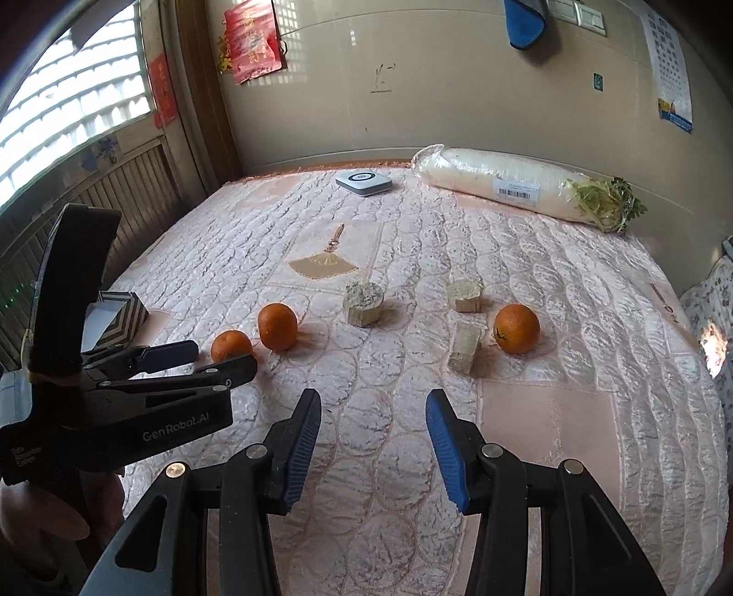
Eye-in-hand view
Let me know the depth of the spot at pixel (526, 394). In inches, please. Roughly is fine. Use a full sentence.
The spot at pixel (526, 394) is at a depth of 6 inches.
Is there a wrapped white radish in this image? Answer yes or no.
yes
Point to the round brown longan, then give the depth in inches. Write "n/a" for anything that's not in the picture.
n/a
